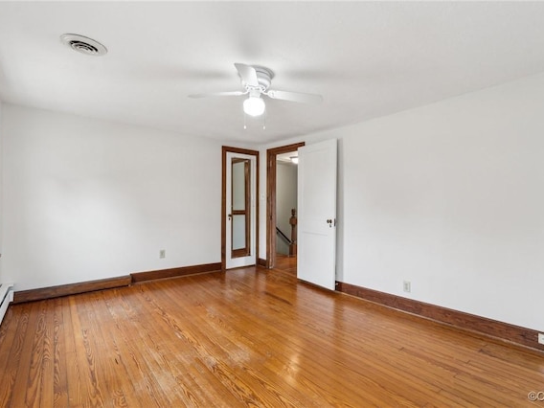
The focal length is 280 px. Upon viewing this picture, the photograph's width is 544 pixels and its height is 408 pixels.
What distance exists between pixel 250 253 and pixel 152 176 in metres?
2.25

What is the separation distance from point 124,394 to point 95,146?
322 cm

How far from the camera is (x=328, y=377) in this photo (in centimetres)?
197

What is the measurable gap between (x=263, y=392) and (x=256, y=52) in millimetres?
2318

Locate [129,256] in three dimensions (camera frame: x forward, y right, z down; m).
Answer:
(4.18, -2.07, 0.76)

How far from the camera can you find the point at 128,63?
226cm

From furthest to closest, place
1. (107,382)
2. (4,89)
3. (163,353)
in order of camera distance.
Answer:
(4,89) → (163,353) → (107,382)

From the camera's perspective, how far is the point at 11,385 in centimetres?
192

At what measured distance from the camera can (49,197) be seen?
360 centimetres

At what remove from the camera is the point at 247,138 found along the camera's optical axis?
15.6ft

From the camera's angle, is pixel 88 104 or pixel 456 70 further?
pixel 88 104

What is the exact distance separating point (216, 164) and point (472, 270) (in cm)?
400

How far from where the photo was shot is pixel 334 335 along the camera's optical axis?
8.51 ft

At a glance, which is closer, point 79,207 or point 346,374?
point 346,374

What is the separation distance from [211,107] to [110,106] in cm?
117

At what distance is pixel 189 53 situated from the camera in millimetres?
2073

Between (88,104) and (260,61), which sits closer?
(260,61)

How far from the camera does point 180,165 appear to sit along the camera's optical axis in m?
4.62

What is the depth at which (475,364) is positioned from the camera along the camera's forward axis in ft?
6.88

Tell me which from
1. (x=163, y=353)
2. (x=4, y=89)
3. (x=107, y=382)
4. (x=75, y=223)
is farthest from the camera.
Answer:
(x=75, y=223)

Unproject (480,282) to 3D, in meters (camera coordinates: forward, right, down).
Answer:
(2.61, 1.99, 0.74)

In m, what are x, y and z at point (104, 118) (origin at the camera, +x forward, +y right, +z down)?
(3.84, -2.23, -1.15)

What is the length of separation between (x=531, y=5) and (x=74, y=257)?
4926mm
